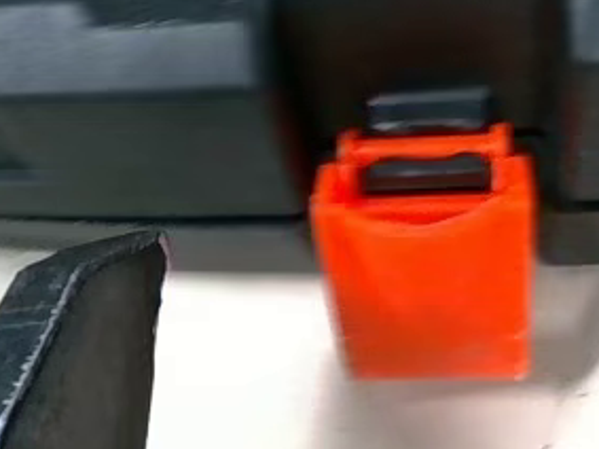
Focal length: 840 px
Is an orange latch visible? (Y/N)
=> Y.
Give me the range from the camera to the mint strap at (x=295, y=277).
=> The camera can't see the mint strap from here.
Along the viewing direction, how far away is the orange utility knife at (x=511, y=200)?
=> I don't see any orange utility knife in this image.
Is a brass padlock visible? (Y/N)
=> N.
